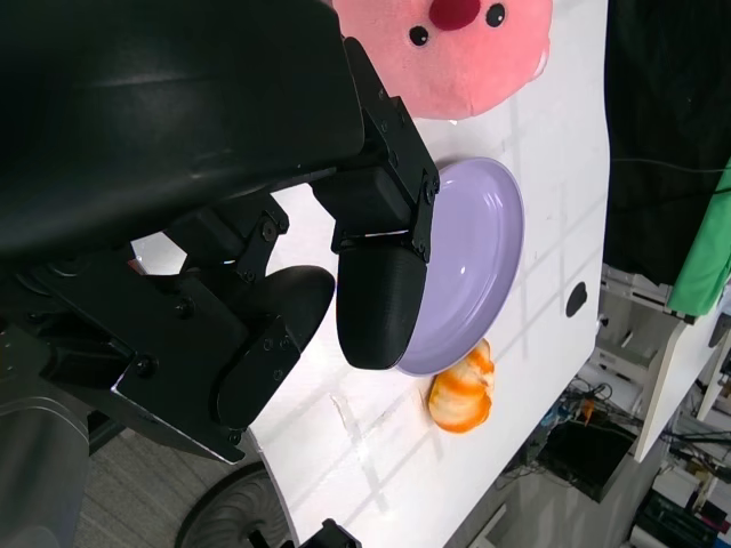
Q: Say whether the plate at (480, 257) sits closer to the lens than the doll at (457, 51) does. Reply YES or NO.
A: NO
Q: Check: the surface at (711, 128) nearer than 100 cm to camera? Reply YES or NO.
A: YES
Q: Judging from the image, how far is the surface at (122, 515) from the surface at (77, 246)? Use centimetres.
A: 141.6
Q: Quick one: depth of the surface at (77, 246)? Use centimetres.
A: 6.3
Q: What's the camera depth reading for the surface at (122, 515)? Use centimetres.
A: 117.1
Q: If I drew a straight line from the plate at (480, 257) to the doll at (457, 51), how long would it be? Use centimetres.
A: 25.7
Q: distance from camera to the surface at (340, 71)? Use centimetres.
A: 8.8
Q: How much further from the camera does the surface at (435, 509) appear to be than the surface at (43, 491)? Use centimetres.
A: 26.9
